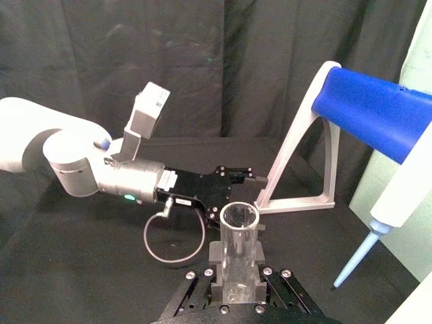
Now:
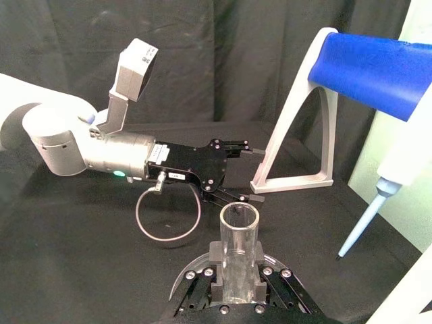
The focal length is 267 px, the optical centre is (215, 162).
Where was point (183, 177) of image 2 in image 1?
[189, 203]
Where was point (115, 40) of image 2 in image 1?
[128, 59]
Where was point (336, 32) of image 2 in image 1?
[339, 67]
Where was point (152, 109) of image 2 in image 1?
[161, 123]
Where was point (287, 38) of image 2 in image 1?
[295, 58]
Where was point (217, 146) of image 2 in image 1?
[222, 173]
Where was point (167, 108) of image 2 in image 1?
[176, 123]
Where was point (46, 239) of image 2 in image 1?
[59, 254]
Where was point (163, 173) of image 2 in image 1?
[170, 198]
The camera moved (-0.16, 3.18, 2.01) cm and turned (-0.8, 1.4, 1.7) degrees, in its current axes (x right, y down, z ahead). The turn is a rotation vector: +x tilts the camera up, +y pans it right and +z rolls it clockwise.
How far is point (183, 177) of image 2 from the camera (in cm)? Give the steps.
Same point in image 1: (189, 203)
Lens distortion: small
With the camera's turn undone = (189, 203) rotated by (0.8, -1.4, -1.7) degrees = (184, 200)
Shift in y = 200 − 177 = 23 px
Pixels from centre = 200 − 162 = 38 px
Depth = (focal length × move down − pixels from centre × move ahead) / shift = (267 × 3.18 − 38 × 2.01) / 23 = (849.06 − 76.38) / 23 = 772.68 / 23 = 33.6 cm
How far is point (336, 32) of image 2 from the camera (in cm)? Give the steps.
Same point in image 1: (339, 67)
Lens distortion: small
With the camera's turn undone = (339, 67) rotated by (0.8, -1.4, -1.7) degrees = (329, 60)
Shift in y = 60 − 32 = 28 px
Pixels from centre = 60 − 162 = -102 px
Depth = (focal length × move down − pixels from centre × move ahead) / shift = (267 × 3.18 − (-102) × 2.01) / 28 = (849.06 − (-205.02)) / 28 = 1054.08 / 28 = 37.6 cm
